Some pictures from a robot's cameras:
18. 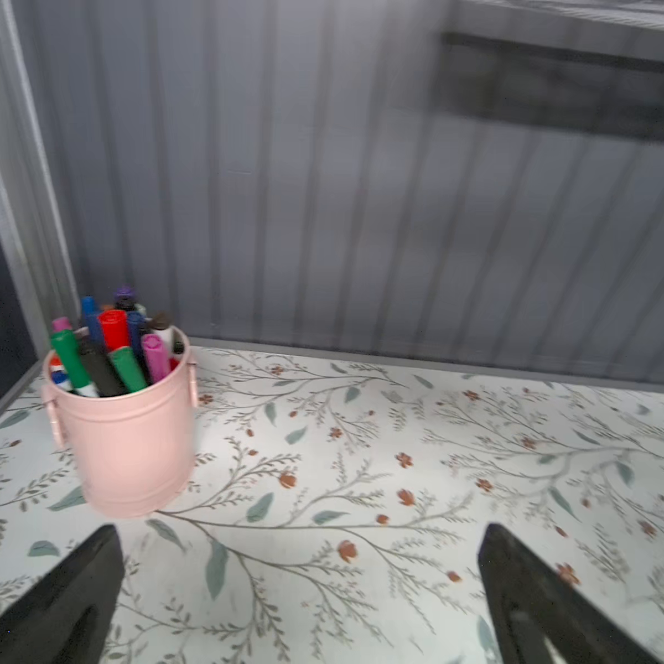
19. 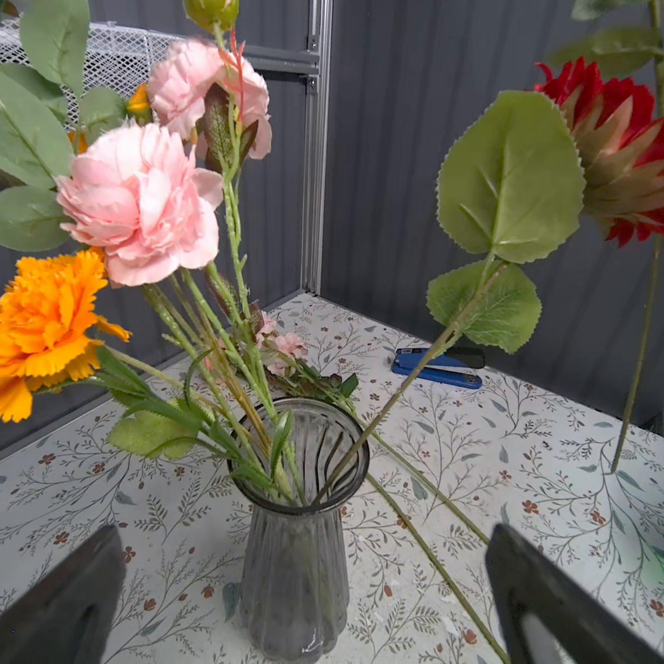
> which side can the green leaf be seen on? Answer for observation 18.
left
